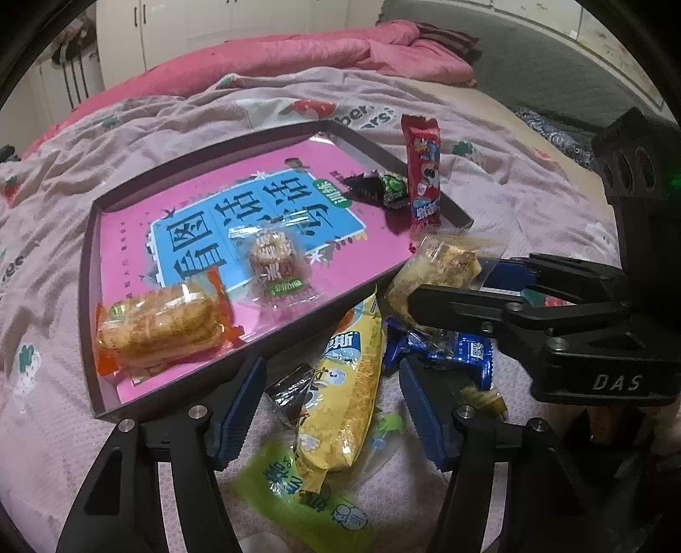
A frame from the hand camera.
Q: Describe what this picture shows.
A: Black gripper jaws are around a yellow snack packet on a bed with a rumpled printed sheet, next to a shallow pink-lined box holding several wrapped snacks, with more packets lying nearby.
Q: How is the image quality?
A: Slightly soft and grainy, with dark rounded corners.
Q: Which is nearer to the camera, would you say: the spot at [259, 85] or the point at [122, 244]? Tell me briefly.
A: The point at [122, 244], it seems.
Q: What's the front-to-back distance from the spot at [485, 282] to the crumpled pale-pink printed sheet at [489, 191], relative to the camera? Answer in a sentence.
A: Depth difference is 4.9 in.
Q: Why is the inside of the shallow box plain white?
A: It isn't plain white; it is pink with a blue panel printed with large dark characters.
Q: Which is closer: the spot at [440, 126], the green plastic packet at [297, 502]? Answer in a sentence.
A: The green plastic packet at [297, 502] is the nearer one.
